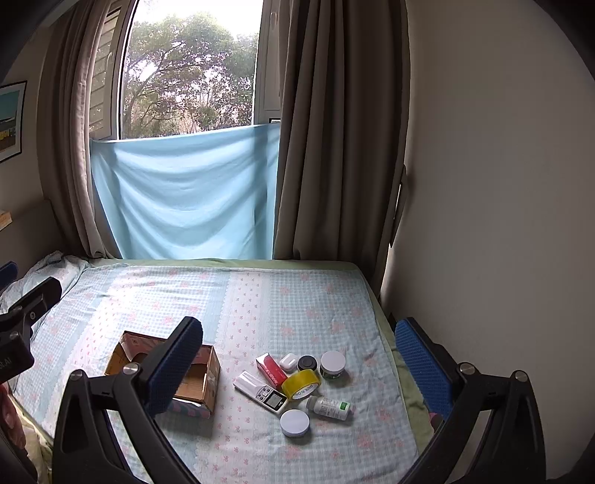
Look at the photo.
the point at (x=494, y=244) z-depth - 416 mm
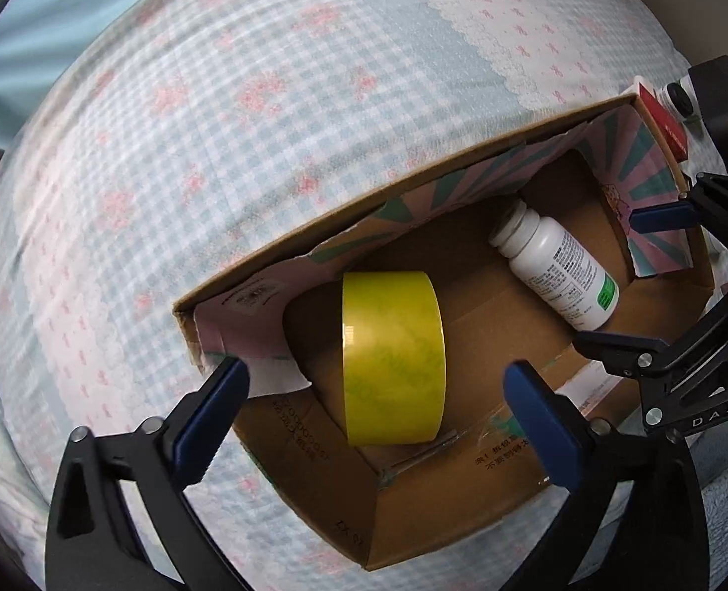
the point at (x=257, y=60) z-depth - 208 mm
